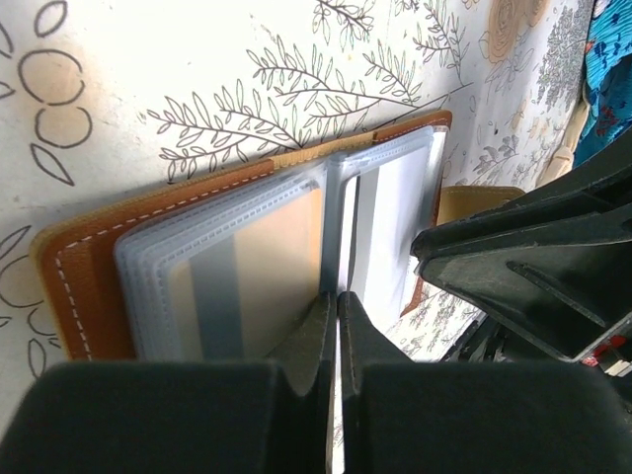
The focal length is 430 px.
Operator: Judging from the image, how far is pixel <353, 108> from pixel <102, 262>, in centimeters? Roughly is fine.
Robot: 9 cm
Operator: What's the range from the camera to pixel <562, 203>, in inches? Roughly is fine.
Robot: 7 in
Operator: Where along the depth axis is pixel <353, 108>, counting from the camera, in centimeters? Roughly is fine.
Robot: 14 cm
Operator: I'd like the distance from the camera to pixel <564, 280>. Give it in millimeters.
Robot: 167 mm
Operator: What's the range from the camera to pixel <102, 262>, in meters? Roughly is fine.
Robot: 0.09 m
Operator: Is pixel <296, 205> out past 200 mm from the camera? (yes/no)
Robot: no
